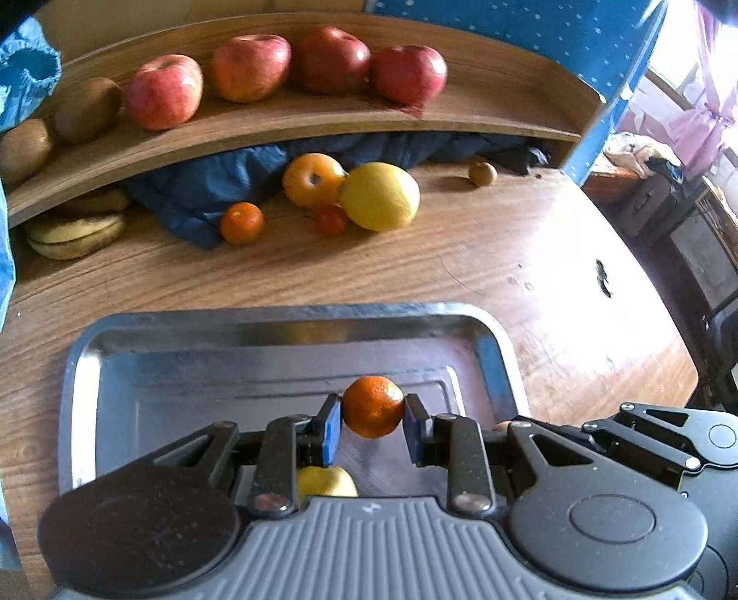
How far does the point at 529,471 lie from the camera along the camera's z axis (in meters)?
0.070

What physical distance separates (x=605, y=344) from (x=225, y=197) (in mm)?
352

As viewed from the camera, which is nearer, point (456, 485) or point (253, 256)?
point (456, 485)

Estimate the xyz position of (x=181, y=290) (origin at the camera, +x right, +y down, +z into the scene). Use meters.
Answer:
(-0.133, -0.021, 0.211)

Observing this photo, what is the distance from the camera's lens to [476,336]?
0.767ft

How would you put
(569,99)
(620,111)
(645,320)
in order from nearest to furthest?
(645,320)
(569,99)
(620,111)

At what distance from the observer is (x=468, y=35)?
10.78 inches

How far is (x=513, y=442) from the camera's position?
0.283 ft

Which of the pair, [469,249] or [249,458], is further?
[469,249]

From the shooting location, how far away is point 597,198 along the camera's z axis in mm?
1436

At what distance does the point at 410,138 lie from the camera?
11.20 inches

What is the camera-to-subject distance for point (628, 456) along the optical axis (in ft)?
0.400

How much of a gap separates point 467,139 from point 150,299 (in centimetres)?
33.5

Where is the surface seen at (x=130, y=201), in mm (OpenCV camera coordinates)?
(-205, -101, 223)

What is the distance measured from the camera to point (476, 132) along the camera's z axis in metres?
0.318

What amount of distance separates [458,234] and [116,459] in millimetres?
311

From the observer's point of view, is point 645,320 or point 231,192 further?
point 645,320

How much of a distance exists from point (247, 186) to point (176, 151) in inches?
2.50

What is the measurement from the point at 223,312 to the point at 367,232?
0.131 m

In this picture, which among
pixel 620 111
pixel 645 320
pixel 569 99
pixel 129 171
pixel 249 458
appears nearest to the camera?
pixel 249 458

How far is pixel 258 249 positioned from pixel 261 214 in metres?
0.026

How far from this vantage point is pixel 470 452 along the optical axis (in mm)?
79

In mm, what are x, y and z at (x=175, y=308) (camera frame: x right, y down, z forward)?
(-133, -8, 204)
